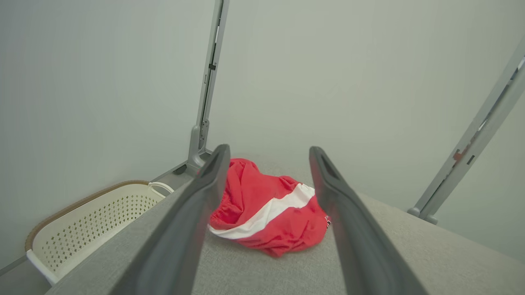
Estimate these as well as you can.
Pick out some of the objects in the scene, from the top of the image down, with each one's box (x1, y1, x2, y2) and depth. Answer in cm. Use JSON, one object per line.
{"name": "gray metal post", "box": [186, 0, 229, 175], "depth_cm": 86.1}
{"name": "gray metal post", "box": [407, 37, 525, 224], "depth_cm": 71.5}
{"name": "red and white cloth", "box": [209, 159, 330, 257], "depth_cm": 29.2}
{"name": "white plastic laundry basket", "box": [25, 181, 173, 285], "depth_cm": 44.7}

